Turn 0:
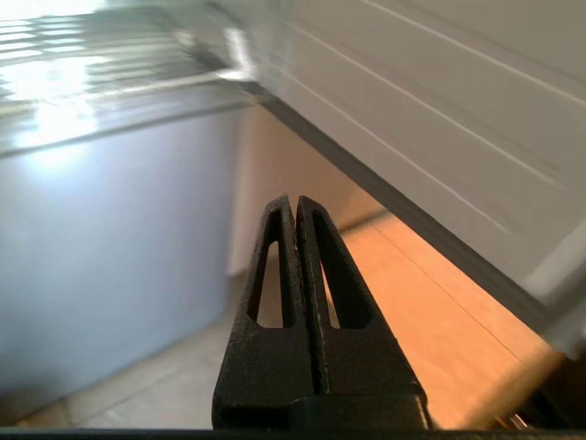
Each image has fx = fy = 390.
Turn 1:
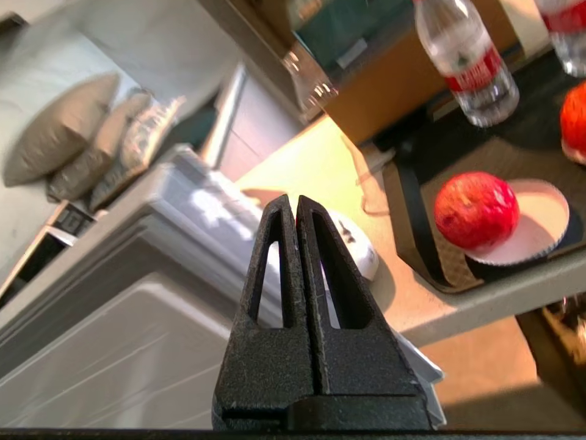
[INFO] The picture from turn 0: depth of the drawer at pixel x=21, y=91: 51.5 centimeters
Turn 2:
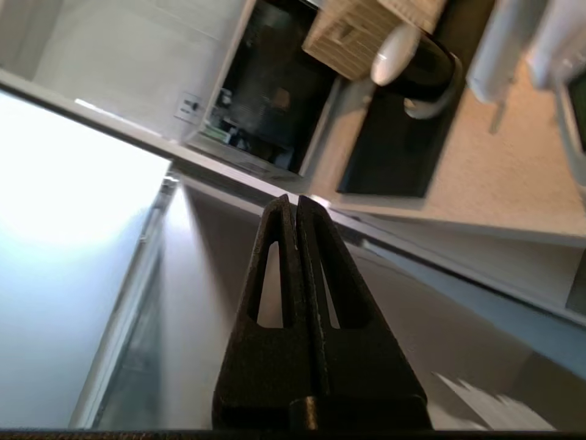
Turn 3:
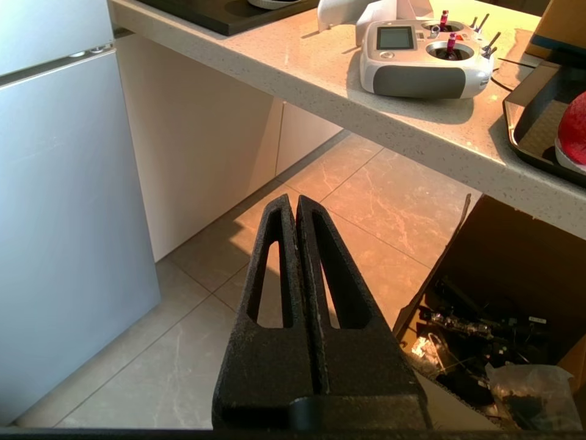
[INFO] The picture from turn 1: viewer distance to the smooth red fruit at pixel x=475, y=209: 37.2 centimeters
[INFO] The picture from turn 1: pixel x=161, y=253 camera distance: 22.8 centimeters
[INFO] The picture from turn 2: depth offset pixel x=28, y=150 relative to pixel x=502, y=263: -42.1 centimeters
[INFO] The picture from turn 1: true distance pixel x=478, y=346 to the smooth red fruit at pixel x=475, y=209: 112.2 centimeters
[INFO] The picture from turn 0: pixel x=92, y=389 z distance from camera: 100.0 centimeters
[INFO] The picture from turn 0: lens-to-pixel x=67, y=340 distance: 80.8 centimeters
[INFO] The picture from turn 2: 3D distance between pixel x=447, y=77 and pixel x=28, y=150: 61.6 centimeters
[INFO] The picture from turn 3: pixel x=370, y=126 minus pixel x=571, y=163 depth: 8.2 centimeters
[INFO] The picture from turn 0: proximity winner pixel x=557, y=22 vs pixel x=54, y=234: pixel x=557, y=22
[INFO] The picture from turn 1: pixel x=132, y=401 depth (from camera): 33.4 centimeters
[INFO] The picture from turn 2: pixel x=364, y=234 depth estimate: 79.4 centimeters
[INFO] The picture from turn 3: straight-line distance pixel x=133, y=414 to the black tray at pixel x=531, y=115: 108.1 centimeters
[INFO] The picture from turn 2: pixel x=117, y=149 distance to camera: 59.0 centimeters
